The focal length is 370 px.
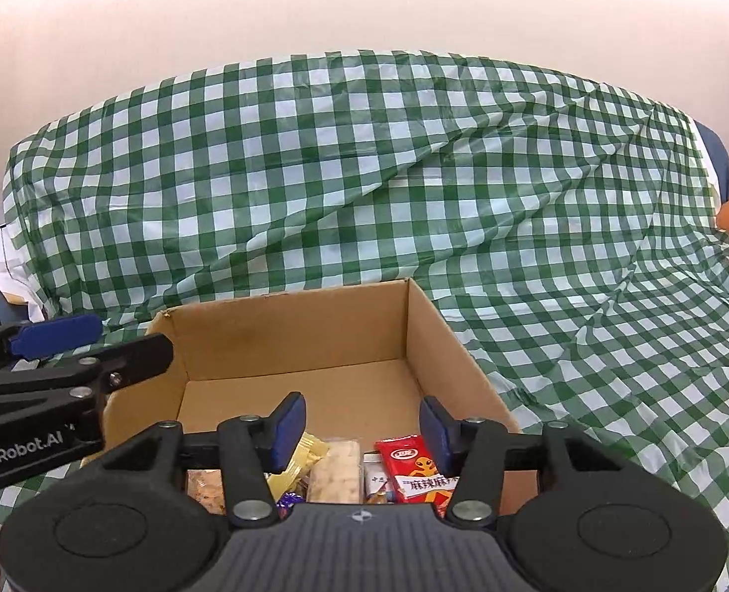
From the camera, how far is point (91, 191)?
0.491 m

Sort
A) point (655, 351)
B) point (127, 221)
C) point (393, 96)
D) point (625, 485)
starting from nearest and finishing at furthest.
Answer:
point (625, 485)
point (655, 351)
point (127, 221)
point (393, 96)

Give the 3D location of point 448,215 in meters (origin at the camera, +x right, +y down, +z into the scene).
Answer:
(0.145, -0.140, 0.621)

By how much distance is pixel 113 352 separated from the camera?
0.125 metres

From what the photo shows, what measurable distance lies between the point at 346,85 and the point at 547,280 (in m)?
0.505

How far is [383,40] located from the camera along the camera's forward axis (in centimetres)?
60.8

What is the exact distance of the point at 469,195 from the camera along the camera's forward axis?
621mm

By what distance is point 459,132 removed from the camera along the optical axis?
58.6 centimetres

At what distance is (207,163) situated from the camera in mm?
556

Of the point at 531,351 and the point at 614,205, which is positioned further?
the point at 614,205

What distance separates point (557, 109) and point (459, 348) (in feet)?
2.074

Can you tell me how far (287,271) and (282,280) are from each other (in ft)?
0.053

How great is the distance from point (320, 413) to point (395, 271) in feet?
0.972

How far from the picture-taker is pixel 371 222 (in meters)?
0.611

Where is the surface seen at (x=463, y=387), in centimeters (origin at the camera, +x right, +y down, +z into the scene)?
(7.7, 7.1, 27.7)

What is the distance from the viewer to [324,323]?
40.4 cm

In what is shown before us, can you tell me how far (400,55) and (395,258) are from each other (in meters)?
0.381

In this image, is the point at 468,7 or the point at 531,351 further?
the point at 468,7

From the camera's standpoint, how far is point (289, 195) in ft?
1.915

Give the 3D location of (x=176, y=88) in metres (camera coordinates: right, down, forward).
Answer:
(-0.333, -0.376, 0.526)

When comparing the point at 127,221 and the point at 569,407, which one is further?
the point at 127,221

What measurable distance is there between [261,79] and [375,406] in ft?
1.819

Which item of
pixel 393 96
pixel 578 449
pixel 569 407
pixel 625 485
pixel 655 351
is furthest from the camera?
pixel 393 96
